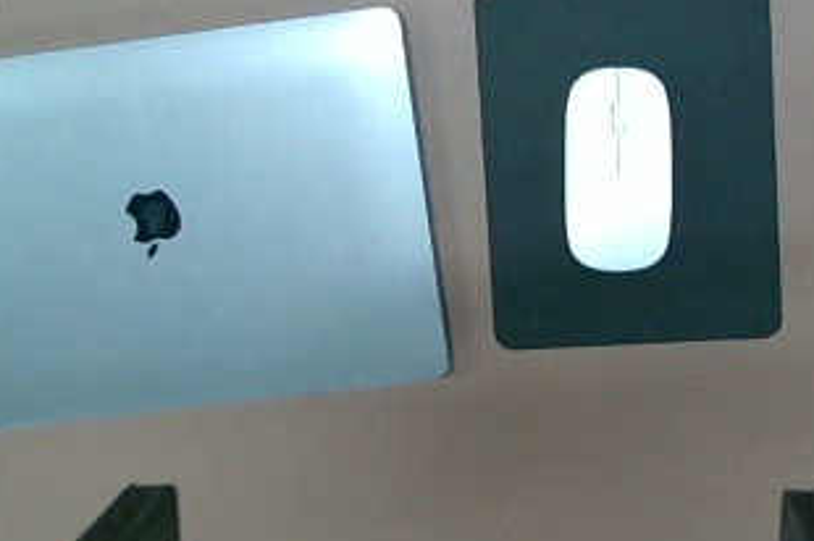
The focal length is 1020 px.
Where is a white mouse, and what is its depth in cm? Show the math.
Location: (618, 182)
Endpoints: (618, 66), (618, 271)
Size in pixels = 271 − 66 = 205 px
Physical size ≈ 11.3 cm
Distance = focal length × physical size / size in pixels = 1020 × 11.3 / 205 = 56.2 cm
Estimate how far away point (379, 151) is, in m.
0.56
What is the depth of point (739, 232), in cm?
57.0
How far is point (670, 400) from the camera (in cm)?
57.9
